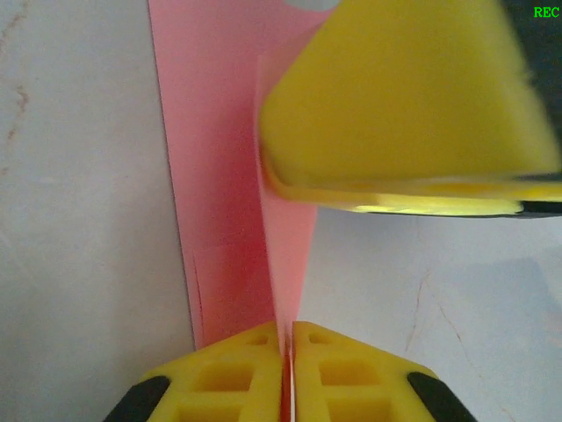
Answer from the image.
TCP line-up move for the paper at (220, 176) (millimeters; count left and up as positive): +20, +36
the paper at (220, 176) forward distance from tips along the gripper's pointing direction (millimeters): 30
